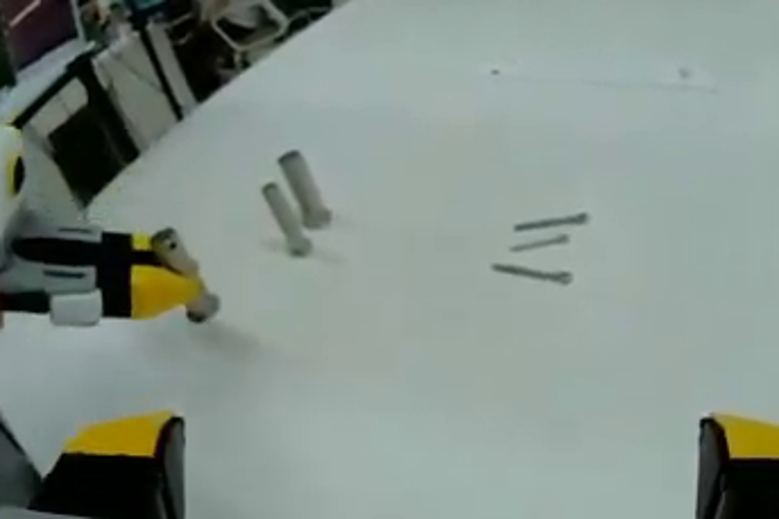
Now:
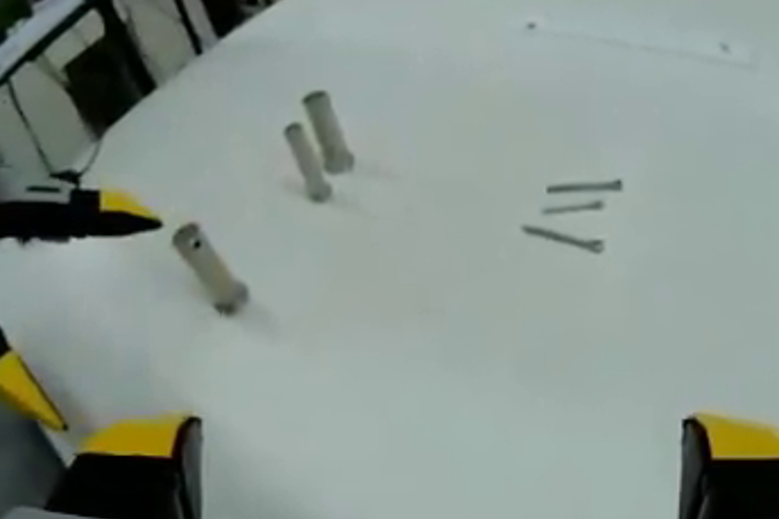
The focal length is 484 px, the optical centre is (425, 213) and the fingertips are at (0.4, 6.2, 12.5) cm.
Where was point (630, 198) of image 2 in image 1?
[597, 228]
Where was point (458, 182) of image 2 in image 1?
[430, 228]
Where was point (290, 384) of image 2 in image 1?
[278, 424]
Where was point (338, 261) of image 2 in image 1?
[320, 310]
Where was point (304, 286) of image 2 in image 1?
[289, 334]
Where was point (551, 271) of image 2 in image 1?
[522, 306]
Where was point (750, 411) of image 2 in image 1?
[758, 413]
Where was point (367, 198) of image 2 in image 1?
[345, 249]
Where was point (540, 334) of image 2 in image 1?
[514, 365]
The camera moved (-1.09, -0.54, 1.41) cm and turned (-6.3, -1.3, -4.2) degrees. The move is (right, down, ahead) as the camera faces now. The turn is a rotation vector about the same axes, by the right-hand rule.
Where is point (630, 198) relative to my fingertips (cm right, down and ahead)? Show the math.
In image 1: (597, 228)
Lens distortion: too large to triangulate
Depth ~ 30.3 cm
Right of the camera ~ 13.7 cm
Down from the camera ~ -1.0 cm
Offset = (right, down, depth) - fingertips = (13.7, -1.0, 30.3) - (0.4, 6.2, 12.5) = (13.3, -7.2, 17.8) cm
If I closed now, would that point be between the fingertips? no
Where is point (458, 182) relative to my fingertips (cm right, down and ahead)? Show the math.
In image 1: (430, 228)
Lens distortion: small
Without the rotation = (430, 228) rotated by (6.3, 1.3, 4.2) degrees = (442, 175)
Disparity in x = 442 - 458 = -16 px
Pixels from centre = 442 - 425 = 17 px
Depth = (focal length * move right - pixels from centre * move ahead) / disparity = (484 * (-1.09) - 17 * 1.41) / (-16) = (-527.56 - 23.97) / (-16) = -551.53 / (-16) = 34.5 cm
Right of the camera = (x - centre x) * depth / focal length = (458 - 425) * 34.5 / 484 = 2.4 cm
Down from the camera = (y - centre y) * depth / focal length = (182 - 213) * 34.5 / 484 = -2.2 cm
Offset = (right, down, depth) - fingertips = (2.4, -2.2, 34.5) - (0.4, 6.2, 12.5) = (2.0, -8.4, 22.0) cm
If I closed now, would that point be between the fingertips? no
